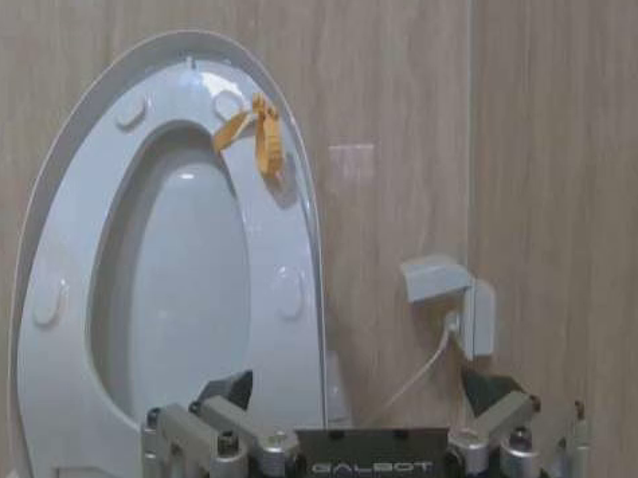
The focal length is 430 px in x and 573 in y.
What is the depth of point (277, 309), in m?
0.528
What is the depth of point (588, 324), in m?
0.489
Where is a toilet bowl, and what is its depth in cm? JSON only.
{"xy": [169, 269], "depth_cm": 60.0}
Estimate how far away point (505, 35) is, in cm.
70.8
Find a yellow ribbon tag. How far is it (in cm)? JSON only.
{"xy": [267, 141], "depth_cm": 52.7}
